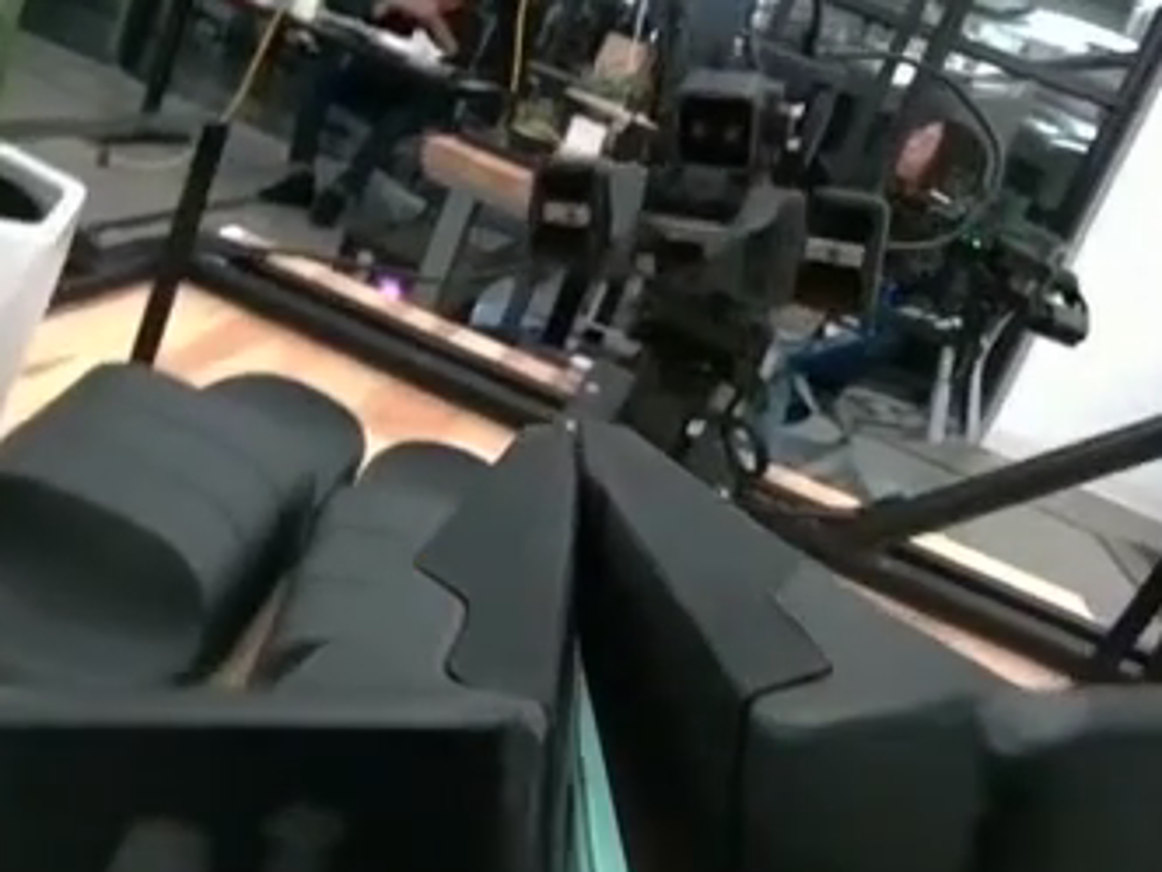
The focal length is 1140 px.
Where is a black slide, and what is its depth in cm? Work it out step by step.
Pixel: (85, 569)
Edges: (19, 431), (232, 644)
Size in pixels = √((232 - 19)² + (644 - 431)²) = 301 px
True size ≈ 9.2 cm
Depth = focal length × true size / size in pixels = 1140 × 9.2 / 301 = 34.8 cm
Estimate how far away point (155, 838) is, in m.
0.035
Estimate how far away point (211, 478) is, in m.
0.353
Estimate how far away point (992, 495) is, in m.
0.743
